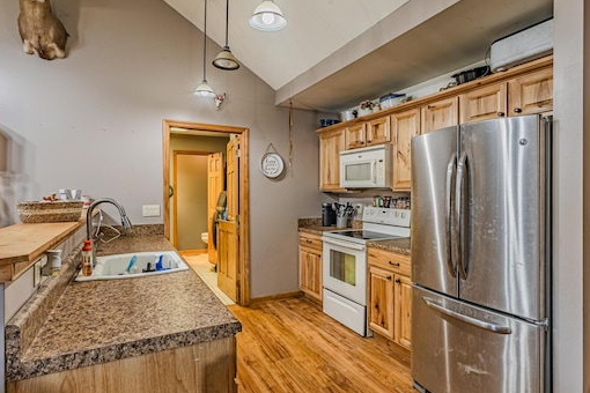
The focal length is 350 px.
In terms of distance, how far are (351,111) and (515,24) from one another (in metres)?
1.85

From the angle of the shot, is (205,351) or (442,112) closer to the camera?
(205,351)

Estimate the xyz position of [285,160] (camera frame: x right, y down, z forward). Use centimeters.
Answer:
(-11, -43, 421)

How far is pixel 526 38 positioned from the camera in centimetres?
207

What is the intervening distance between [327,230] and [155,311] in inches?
112

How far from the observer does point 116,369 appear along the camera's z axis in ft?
3.26

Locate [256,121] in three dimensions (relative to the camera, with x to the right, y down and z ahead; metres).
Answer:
(-0.44, -0.85, 4.04)

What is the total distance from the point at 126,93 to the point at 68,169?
34.5 inches

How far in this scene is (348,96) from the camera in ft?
12.4

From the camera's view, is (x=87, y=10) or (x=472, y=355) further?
(x=87, y=10)

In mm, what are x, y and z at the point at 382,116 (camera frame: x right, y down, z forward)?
(832, -766, 3358)

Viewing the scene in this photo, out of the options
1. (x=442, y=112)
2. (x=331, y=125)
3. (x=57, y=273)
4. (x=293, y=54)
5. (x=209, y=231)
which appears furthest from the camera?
(x=209, y=231)

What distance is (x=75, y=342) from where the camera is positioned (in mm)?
1014

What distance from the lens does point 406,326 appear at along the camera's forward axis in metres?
2.67

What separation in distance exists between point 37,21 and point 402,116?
3.11 metres

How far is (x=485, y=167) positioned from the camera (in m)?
1.84

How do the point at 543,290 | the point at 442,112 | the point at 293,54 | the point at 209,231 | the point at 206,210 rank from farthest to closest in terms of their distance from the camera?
the point at 206,210 > the point at 209,231 > the point at 293,54 > the point at 442,112 > the point at 543,290

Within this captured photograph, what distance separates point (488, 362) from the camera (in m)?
1.85

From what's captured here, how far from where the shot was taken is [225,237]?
4.53 m

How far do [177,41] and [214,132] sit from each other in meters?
0.97

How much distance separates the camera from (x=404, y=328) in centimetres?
270

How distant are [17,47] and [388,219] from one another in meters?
3.63

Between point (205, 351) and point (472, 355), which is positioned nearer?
point (205, 351)
